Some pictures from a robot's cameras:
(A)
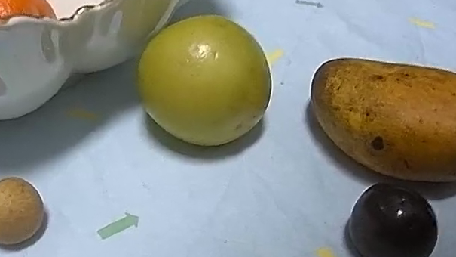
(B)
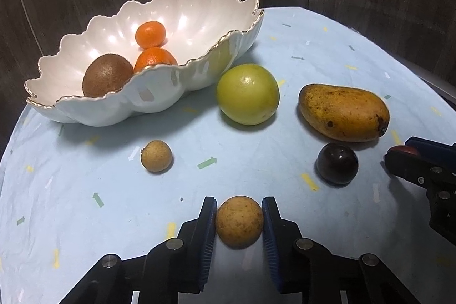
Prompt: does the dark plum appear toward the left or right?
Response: right

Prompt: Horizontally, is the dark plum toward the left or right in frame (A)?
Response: right

